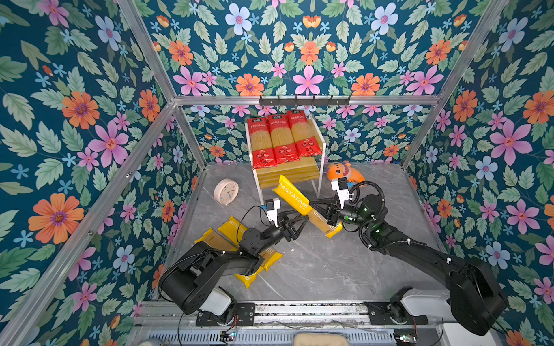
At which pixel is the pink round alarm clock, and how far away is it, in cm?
(226, 191), 101.5 cm
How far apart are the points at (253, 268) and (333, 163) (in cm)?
66.3
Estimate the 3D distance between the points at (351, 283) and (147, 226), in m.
0.83
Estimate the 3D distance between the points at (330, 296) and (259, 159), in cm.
58.0
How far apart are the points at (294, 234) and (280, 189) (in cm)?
15.9
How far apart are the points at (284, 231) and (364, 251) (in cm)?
42.6
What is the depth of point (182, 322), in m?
0.74
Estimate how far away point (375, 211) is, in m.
0.58
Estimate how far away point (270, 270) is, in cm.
86.1
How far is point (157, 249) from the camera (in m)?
0.89
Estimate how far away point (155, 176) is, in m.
0.87
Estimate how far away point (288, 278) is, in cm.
84.2
